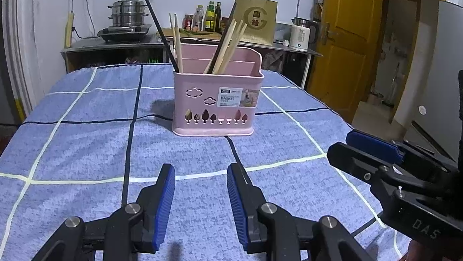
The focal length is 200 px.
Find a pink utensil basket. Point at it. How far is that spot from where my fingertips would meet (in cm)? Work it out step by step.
Where the fingertips would meet: pixel (202, 169), depth ≈ 13.1 cm
Pink utensil basket: pixel (213, 105), depth ≈ 33.0 cm
Ahead = object depth - fingertip depth = 33.0 - 13.1 = 19.9 cm
Right of the fingertips ≈ 1.8 cm
Down from the fingertips ≈ -5.3 cm
Total distance = √(ahead² + right² + down²) = √(19.9² + 1.8² + (-5.3)²) = 20.7 cm
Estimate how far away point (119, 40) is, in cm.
117.0
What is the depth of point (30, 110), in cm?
91.7
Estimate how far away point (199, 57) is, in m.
0.378
